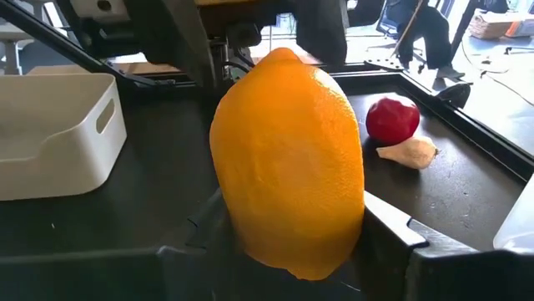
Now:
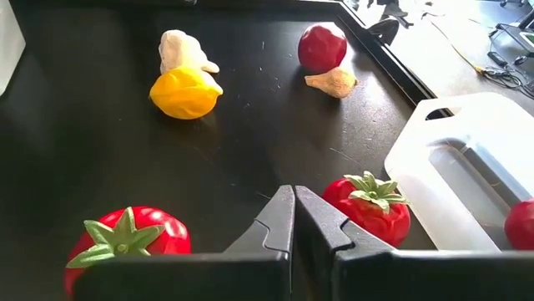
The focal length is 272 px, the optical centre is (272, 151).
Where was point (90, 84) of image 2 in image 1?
[173, 168]
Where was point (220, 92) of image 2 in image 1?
hidden
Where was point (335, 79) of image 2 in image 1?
[413, 149]
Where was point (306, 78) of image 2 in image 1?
[378, 150]
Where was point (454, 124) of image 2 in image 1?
out of view
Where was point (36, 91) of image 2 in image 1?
[129, 177]
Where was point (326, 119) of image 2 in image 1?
[408, 194]
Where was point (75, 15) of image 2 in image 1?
[164, 109]
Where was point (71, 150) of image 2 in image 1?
[154, 233]
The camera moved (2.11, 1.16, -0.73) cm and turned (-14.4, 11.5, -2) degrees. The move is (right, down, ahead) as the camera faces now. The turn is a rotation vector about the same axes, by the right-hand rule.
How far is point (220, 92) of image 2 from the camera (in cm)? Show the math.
Same point in image 1: hidden, so can't triangulate
Depth ≈ 28.7 cm
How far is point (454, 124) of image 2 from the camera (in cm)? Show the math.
Same point in image 1: out of view, so can't triangulate
Depth ≈ 31.0 cm
